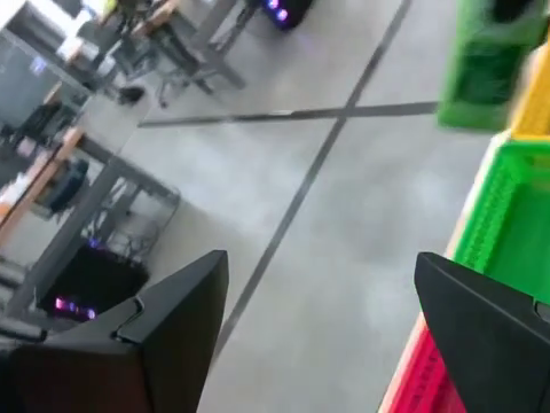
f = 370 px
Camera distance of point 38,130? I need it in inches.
Estimated at 113.6 inches.
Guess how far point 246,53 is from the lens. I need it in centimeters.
About 354.0 centimeters from the camera.
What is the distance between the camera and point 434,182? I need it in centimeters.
137.8 centimeters from the camera.
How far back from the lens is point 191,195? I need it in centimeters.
Maybe 280.5 centimeters.
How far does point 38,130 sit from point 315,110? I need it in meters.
It comes to 2.138 meters.
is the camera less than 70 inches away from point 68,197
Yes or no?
no
